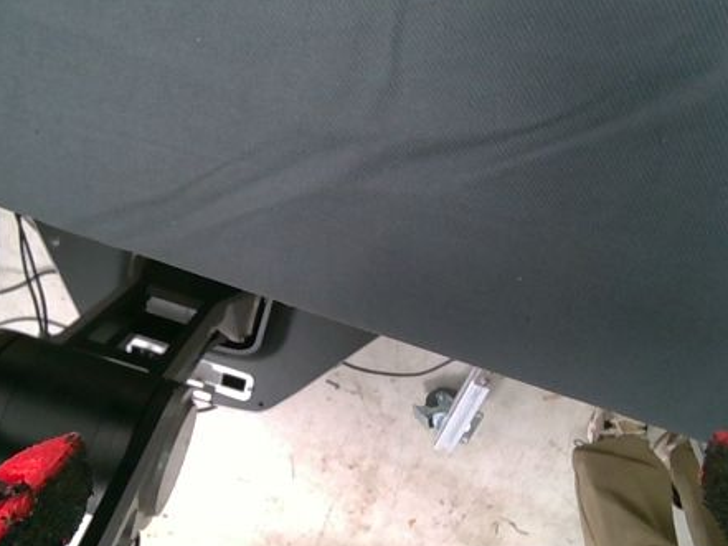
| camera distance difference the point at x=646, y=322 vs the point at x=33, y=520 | 135 millimeters |
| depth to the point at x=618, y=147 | 183 millimeters |
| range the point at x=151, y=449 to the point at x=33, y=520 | 432 millimeters |
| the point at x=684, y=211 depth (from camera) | 191 millimeters |
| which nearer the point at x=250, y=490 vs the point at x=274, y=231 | the point at x=274, y=231 |
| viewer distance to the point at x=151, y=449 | 478 millimeters |
